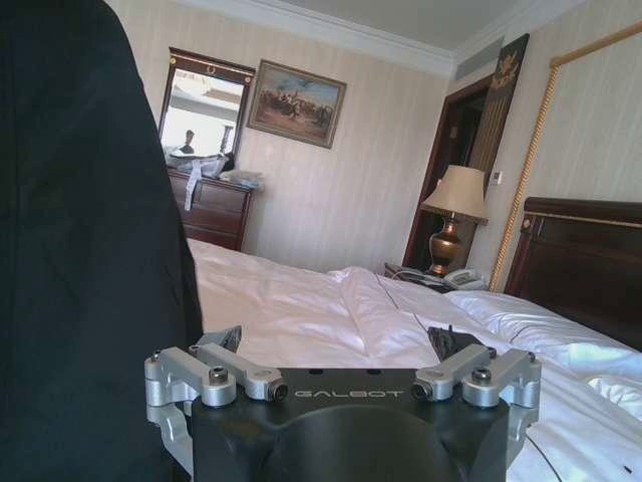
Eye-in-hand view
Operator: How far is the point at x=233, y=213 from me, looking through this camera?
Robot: 3257 millimeters
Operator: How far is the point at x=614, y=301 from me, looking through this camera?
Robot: 1516 millimeters
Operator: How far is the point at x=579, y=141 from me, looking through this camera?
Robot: 1929 millimeters
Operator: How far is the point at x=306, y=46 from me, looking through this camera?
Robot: 3580 millimeters
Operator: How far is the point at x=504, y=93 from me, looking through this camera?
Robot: 2683 millimeters
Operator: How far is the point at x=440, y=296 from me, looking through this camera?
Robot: 1655 millimeters
